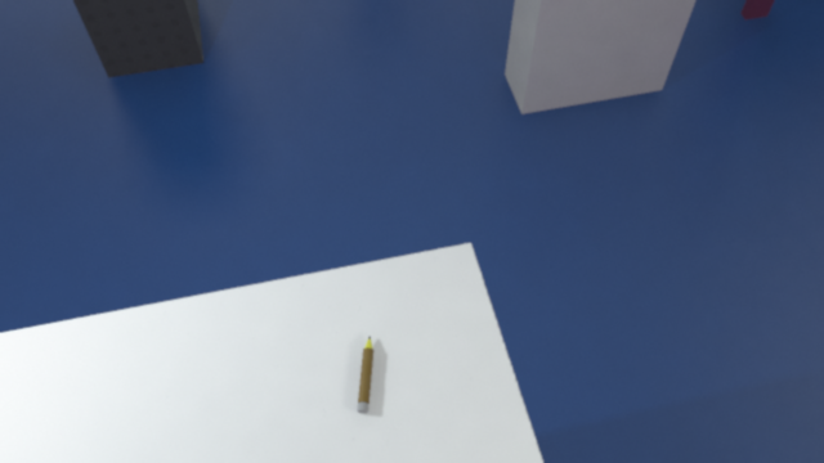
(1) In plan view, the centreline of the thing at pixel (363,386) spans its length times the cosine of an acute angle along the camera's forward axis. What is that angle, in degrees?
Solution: 3
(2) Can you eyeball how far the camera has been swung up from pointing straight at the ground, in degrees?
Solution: 35
